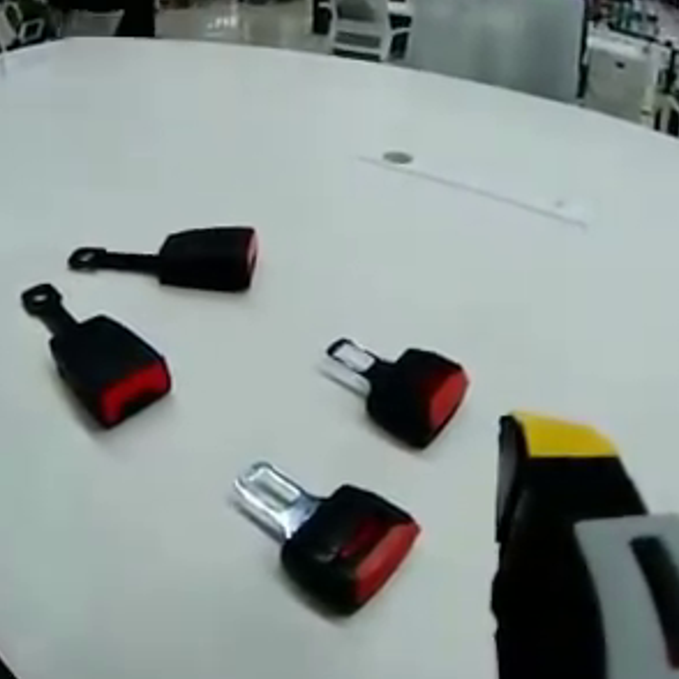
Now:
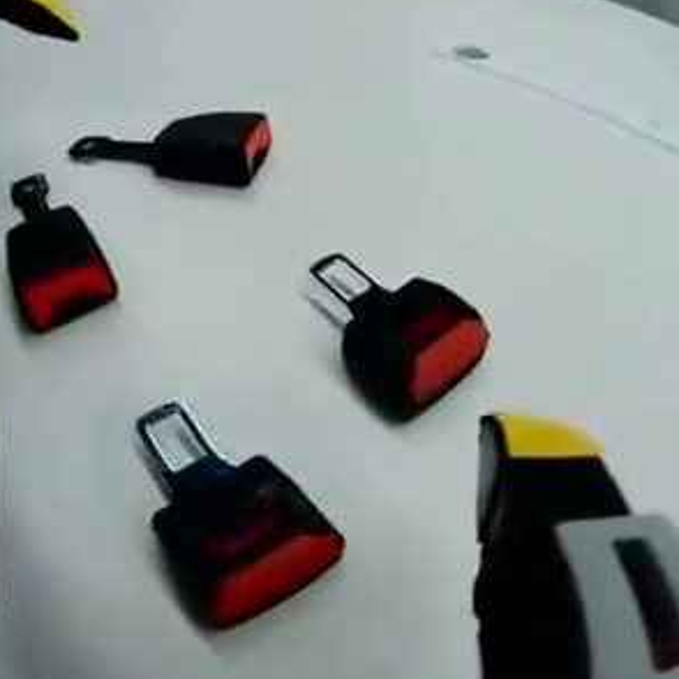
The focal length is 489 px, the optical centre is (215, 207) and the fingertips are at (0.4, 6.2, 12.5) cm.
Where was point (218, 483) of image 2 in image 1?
[320, 511]
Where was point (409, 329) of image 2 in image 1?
[417, 383]
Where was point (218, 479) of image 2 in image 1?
[317, 508]
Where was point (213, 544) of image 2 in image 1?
[336, 552]
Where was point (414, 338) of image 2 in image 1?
[424, 387]
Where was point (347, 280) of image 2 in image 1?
[355, 357]
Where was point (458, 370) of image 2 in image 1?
[451, 410]
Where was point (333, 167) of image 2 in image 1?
[312, 269]
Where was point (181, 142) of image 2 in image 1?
[185, 254]
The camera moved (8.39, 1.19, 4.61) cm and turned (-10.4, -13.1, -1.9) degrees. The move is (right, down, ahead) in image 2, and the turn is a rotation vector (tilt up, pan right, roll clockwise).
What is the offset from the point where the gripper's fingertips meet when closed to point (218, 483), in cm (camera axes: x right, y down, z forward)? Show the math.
Same point in image 1: (320, 511)
Lens distortion: too large to triangulate
Depth ≈ 13.8 cm
Right of the camera ≈ 0.1 cm
Down from the camera ≈ 8.8 cm
From the fingertips = (right, down, depth) − fingertips = (0.1, 8.8, 13.8) − (0.4, 6.2, 12.5) = (-0.3, 2.6, 1.3) cm
Between the fingers? no
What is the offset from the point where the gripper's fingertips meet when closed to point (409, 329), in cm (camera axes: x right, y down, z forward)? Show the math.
Same point in image 1: (417, 383)
Lens distortion: too large to triangulate
Depth ≈ 17.1 cm
Right of the camera ≈ 7.4 cm
Down from the camera ≈ 4.6 cm
From the fingertips = (right, down, depth) − fingertips = (7.4, 4.6, 17.1) − (0.4, 6.2, 12.5) = (7.0, -1.6, 4.6) cm
Between the fingers? no
